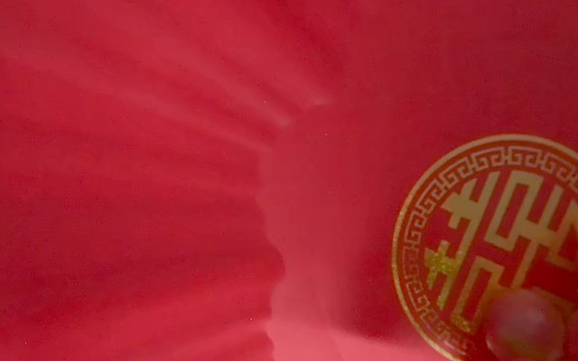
Straight-line distance, the spot at [501, 76] to the red flower-shaped fruit bowl located at [81, 146]: 95 mm.
The spot at [306, 254] lies at roughly 117 mm from the camera.
distance from the spot at [95, 284] to the spot at [408, 235] is roughly 73 mm
The scene depth at the red flower-shaped fruit bowl located at [81, 146] is 97 mm.
The range from the camera to the spot at [72, 255] is 99 mm.
Taking depth into account, the spot at [72, 255] and the spot at [17, 42] are 39 mm apart.
The Euclidean distance from the spot at [306, 254] to the spot at [525, 216] measures 58 mm.
